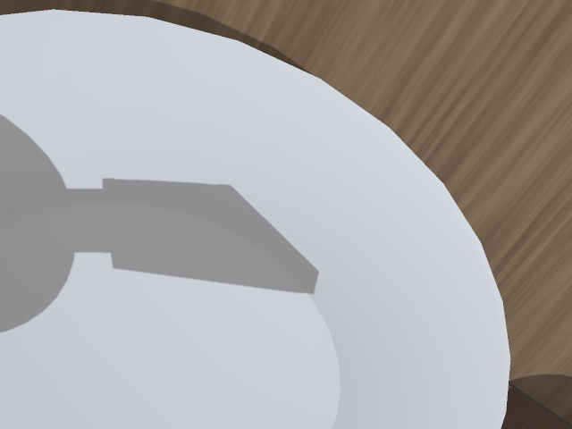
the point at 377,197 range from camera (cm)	14.0
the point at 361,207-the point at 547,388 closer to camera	point at 361,207
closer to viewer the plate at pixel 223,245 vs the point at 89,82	point at 89,82
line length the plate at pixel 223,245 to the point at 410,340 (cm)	6.4
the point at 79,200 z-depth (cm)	14.9
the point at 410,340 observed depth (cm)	16.2
